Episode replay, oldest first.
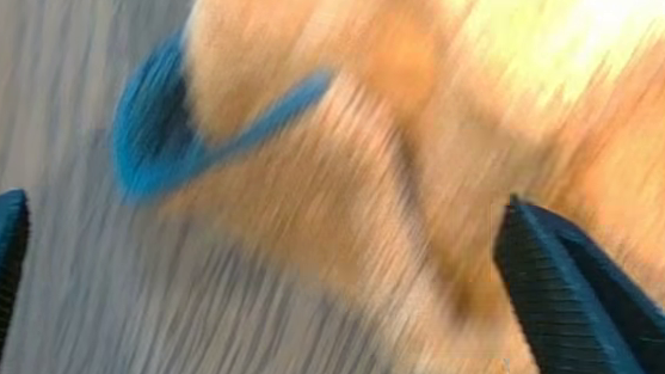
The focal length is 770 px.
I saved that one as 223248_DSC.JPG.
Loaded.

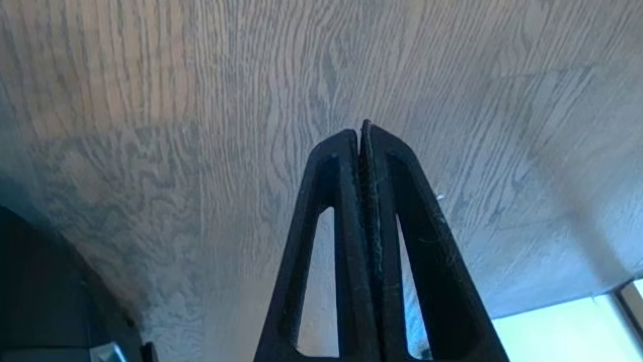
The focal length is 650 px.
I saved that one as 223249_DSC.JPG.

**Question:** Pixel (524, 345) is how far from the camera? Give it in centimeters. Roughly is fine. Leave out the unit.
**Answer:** 110

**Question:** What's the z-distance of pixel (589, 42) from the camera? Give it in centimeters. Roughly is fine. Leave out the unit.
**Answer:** 54

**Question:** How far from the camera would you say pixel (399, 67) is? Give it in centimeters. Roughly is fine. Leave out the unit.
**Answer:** 49

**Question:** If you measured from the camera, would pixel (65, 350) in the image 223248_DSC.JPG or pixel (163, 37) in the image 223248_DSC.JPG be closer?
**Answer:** pixel (163, 37) in the image 223248_DSC.JPG

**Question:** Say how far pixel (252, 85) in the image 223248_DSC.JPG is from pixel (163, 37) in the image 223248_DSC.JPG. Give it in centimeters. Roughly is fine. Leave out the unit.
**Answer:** 3

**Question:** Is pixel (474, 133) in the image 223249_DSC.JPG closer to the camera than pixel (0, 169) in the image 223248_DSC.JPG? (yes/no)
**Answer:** No

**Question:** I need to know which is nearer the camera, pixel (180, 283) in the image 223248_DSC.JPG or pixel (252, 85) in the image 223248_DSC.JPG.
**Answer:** pixel (252, 85) in the image 223248_DSC.JPG

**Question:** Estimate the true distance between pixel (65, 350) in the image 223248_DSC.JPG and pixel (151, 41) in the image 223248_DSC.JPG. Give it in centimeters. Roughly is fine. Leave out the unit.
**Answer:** 10

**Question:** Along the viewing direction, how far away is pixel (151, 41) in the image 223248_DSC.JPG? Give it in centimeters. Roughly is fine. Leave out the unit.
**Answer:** 17

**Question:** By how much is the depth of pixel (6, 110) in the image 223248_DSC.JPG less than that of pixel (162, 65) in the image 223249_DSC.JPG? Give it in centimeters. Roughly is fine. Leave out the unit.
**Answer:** 24

